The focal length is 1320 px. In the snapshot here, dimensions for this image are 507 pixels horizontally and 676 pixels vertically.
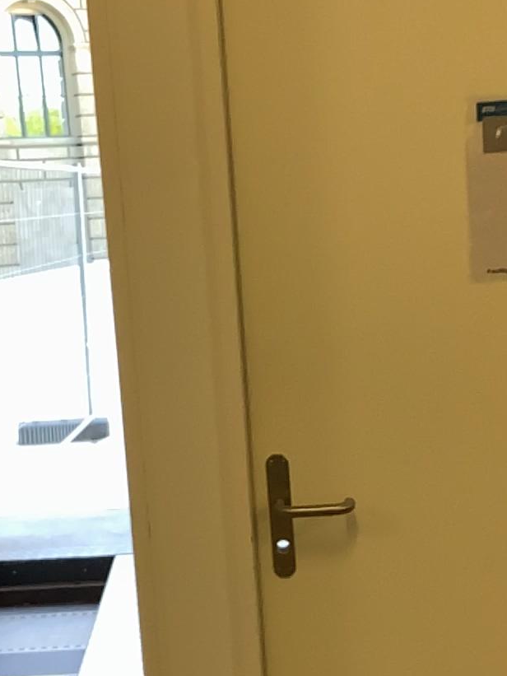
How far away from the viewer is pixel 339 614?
2.25m

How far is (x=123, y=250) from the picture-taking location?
2086 millimetres

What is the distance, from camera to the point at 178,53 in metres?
2.06

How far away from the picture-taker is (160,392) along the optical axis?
2.12 m

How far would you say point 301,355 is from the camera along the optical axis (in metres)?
2.20

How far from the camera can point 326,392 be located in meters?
2.21

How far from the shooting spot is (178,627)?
214cm

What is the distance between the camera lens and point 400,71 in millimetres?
2153
